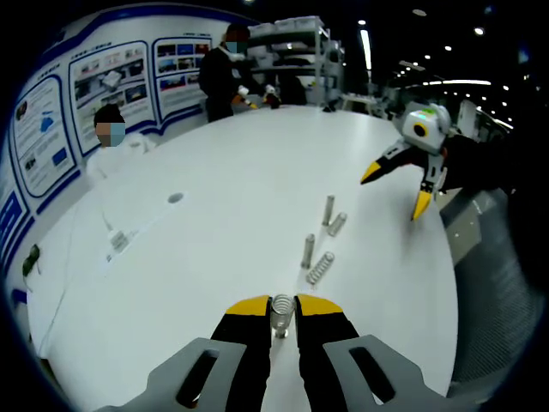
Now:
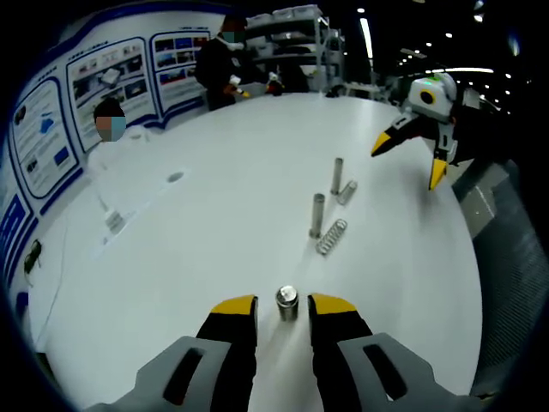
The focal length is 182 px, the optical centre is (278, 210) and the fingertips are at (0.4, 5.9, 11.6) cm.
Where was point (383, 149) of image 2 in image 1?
[372, 178]
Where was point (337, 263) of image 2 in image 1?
[324, 291]
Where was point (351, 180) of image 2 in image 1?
[341, 212]
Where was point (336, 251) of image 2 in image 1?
[323, 281]
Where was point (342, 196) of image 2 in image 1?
[332, 228]
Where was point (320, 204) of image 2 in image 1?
[311, 243]
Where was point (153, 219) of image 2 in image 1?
[157, 241]
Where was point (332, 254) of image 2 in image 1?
[320, 283]
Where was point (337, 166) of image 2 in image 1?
[329, 201]
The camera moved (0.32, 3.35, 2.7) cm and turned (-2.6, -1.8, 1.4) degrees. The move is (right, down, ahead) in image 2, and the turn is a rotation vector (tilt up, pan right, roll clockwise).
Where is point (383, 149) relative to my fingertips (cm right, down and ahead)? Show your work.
In image 1: (372, 178)
Lens distortion: too large to triangulate
Depth by eye ≈ 24.9 cm
Right of the camera ≈ 16.9 cm
Down from the camera ≈ -9.9 cm
Offset = (right, down, depth) - fingertips = (16.9, -9.9, 24.9) - (0.4, 5.9, 11.6) = (16.5, -15.8, 13.3) cm
Is that point where the fingertips would close? no
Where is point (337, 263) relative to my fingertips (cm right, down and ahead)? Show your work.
In image 1: (324, 291)
Lens distortion: too large to triangulate
Depth by eye ≈ 18.6 cm
Right of the camera ≈ 6.4 cm
Down from the camera ≈ 5.8 cm
Offset = (right, down, depth) - fingertips = (6.4, 5.8, 18.6) - (0.4, 5.9, 11.6) = (6.0, -0.1, 7.0) cm
Is that point where the fingertips would close? no
